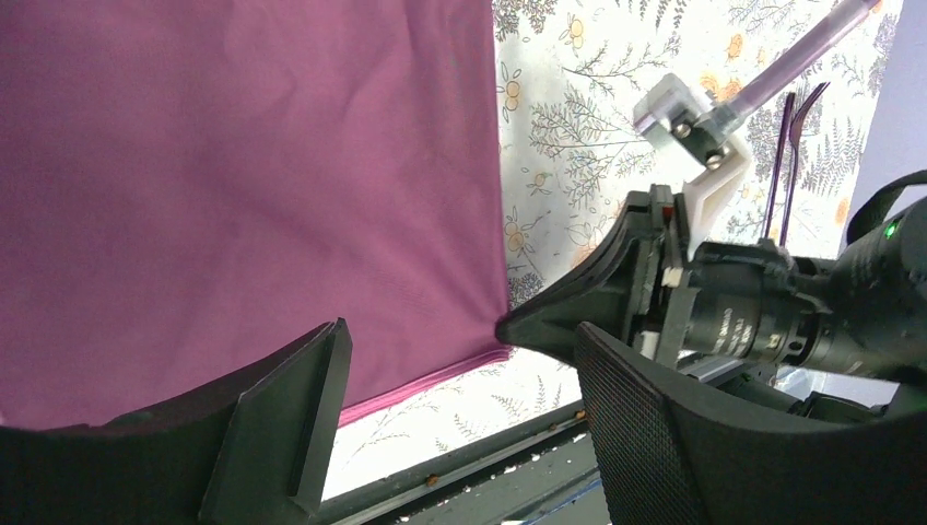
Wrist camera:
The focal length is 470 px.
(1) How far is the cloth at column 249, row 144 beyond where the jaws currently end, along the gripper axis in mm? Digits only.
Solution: 89
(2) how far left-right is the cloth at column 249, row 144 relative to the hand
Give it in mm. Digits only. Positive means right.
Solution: -91
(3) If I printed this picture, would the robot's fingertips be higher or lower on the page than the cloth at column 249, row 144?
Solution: lower
